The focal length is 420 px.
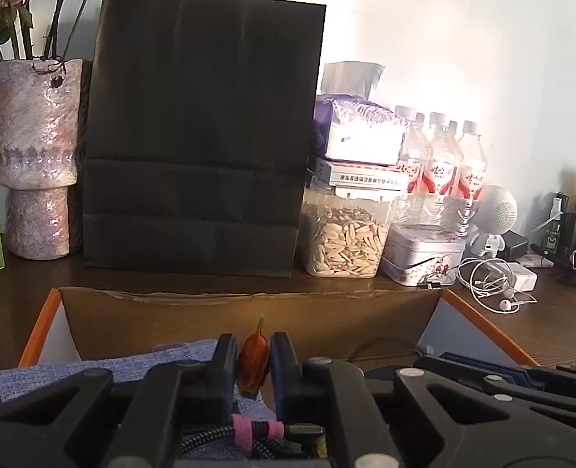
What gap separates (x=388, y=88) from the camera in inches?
23.14

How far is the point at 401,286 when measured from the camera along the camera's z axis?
53.5 cm

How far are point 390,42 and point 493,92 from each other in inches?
8.29

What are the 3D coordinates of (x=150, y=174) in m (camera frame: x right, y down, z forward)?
(-0.152, -0.067, 0.450)

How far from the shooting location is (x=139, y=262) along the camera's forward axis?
1.558 feet

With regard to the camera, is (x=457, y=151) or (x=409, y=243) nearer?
(x=409, y=243)

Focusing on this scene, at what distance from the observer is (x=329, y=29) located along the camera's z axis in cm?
53.9

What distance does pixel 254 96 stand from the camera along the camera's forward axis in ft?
1.46

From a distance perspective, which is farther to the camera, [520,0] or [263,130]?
[520,0]

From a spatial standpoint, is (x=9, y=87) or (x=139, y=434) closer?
(x=139, y=434)

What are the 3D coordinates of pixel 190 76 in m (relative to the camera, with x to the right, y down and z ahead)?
(-0.103, -0.172, 0.429)

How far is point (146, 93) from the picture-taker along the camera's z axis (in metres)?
0.42

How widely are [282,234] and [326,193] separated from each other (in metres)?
0.07

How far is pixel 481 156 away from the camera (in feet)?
2.02

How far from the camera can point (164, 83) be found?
0.42m

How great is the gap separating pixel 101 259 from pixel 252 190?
0.19m

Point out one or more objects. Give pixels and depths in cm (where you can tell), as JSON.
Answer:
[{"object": "blue cloth", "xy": [58, 376]}, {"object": "small red flower bud", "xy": [254, 360], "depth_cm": 13.8}, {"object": "open cardboard box", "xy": [246, 320], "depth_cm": 31.5}, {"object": "black paper bag", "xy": [200, 133], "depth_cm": 44.8}]

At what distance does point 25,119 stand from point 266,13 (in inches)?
11.32
